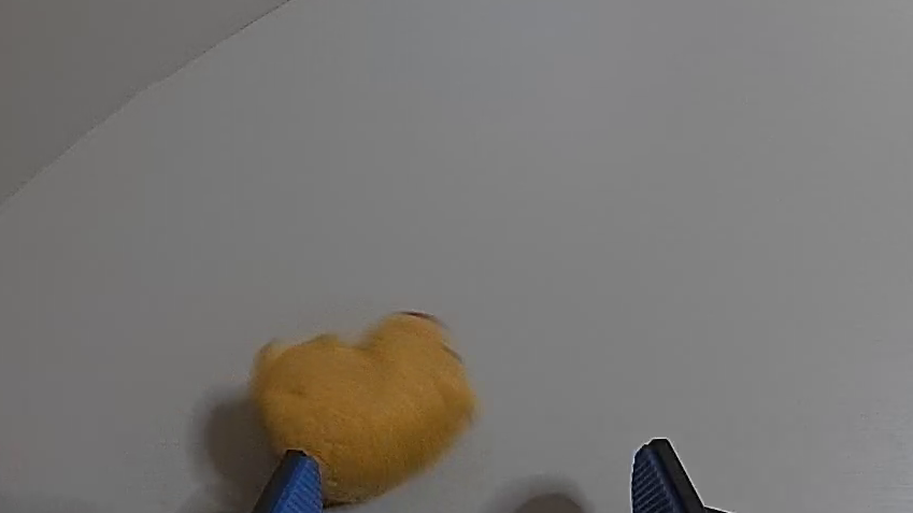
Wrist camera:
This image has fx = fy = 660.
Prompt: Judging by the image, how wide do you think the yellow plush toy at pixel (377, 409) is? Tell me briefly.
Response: 4.4 cm, roughly.

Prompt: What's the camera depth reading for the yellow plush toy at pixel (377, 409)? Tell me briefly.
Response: Estimated at 13.3 cm.

